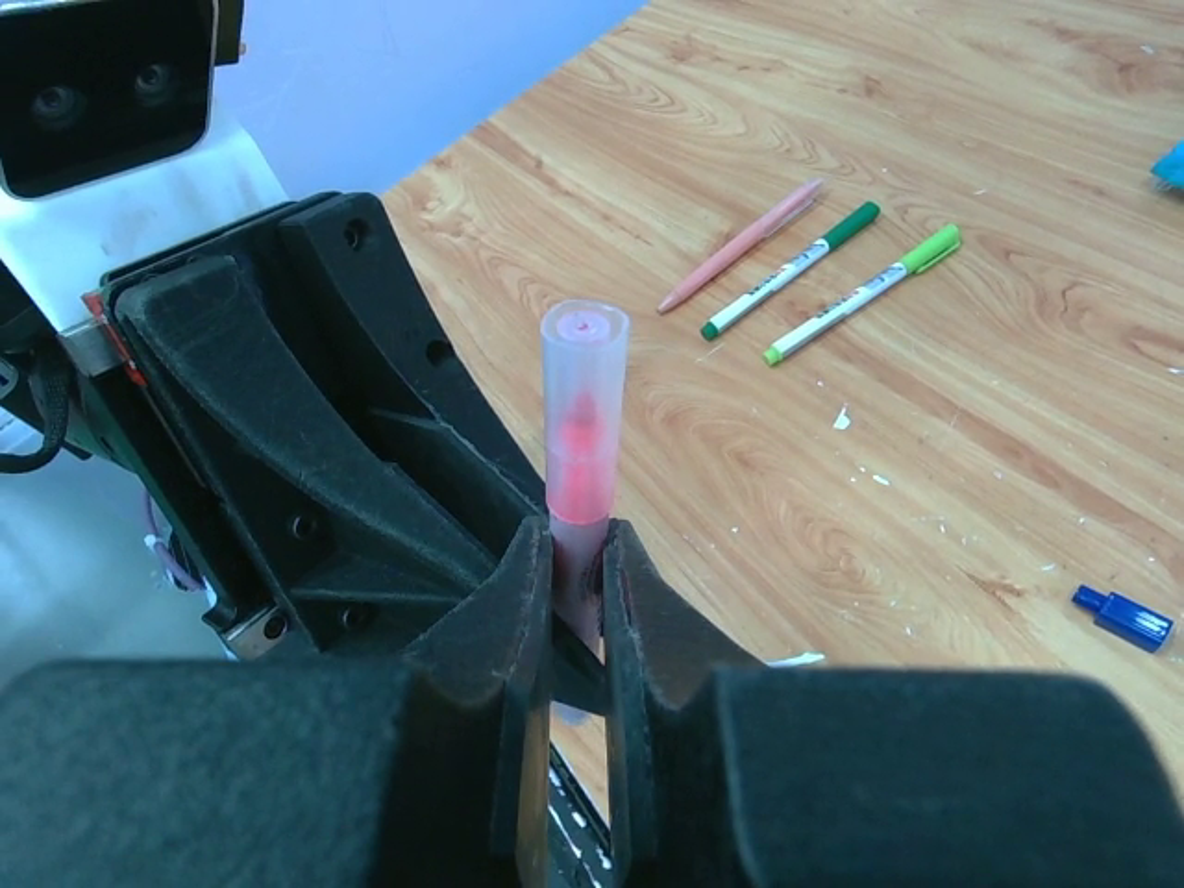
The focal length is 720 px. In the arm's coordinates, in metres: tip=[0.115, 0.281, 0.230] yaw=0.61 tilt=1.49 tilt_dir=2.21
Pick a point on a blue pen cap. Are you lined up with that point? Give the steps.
Blue pen cap: pixel (1120, 615)
Spot straight below the gripper: (718, 759)
Error right in the image ≈ 0.172 m
Error up in the image ≈ 0.041 m
Image right, in the arm's axes = (cos(yaw), sin(yaw)) = (cos(0.61), sin(0.61)) = (0.820, 0.573)
Image up, in the arm's axes = (-sin(yaw), cos(yaw)) = (-0.573, 0.820)
Move = error right × image right + error up × image up = 0.172 × (0.820, 0.573) + 0.041 × (-0.573, 0.820) = (0.118, 0.132) m
Target = tip + move = (0.115, 0.281) + (0.118, 0.132) = (0.233, 0.413) m
Distance to move = √(0.118² + 0.132²) = 0.177 m
Lined up (within 0.02 m)? 0.177 ≥ 0.02, so no
